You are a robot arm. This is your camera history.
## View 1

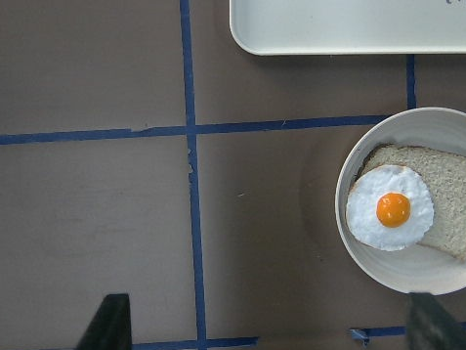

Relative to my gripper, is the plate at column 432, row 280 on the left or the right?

Right

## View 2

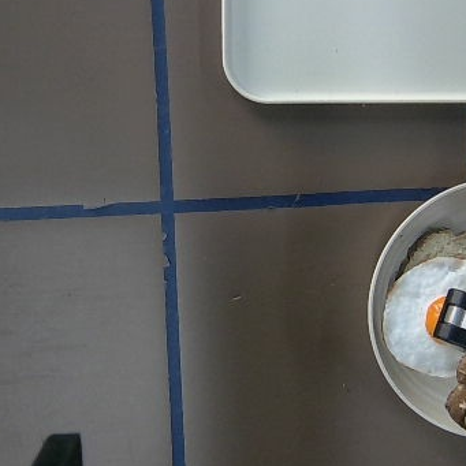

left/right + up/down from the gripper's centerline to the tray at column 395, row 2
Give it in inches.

Right 4.8 in, up 7.5 in

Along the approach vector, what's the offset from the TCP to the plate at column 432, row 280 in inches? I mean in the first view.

12.5 in

